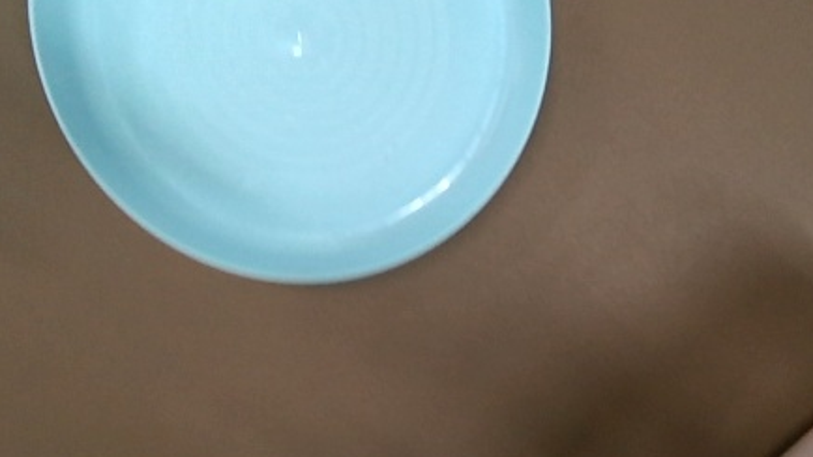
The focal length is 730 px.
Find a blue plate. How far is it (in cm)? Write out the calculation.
Pixel: (289, 40)
Endpoints: (34, 54), (549, 54)
Size in the image = 549 − 34 = 515 px
Physical size ≈ 18.7 cm
Distance = focal length × physical size / size in the image = 730 × 18.7 / 515 = 26.5 cm
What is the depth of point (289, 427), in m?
0.320
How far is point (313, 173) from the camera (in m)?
0.289
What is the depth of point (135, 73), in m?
0.272
